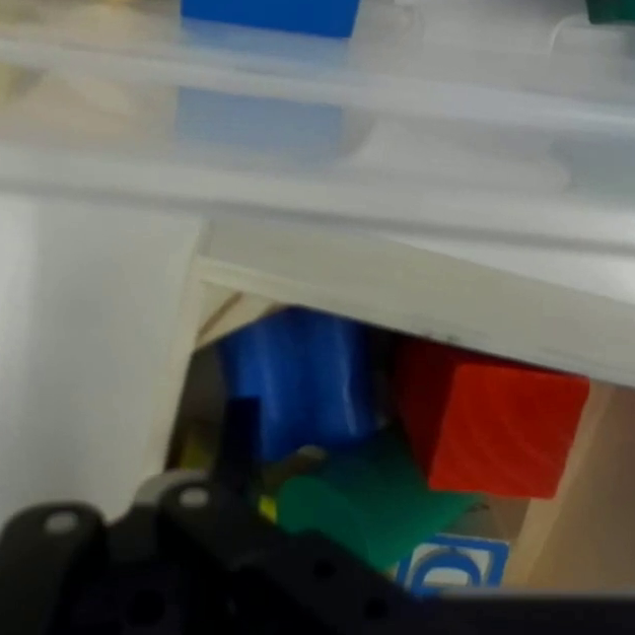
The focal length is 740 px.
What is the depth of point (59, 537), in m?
0.103
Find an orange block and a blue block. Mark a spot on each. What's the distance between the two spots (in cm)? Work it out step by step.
Orange block: pixel (491, 411), depth: about 13.8 cm
Blue block: pixel (257, 8), depth: about 15.2 cm
Gap across the image: about 9.2 cm
Depth gap = 15.2 - 13.8 = 1.4 cm
Distance = sqrt(gap across the image^2 + depth gap^2) = sqrt(9.2^2 + 1.4^2) = 9.3 cm
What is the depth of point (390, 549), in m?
0.144
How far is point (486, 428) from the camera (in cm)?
13.9
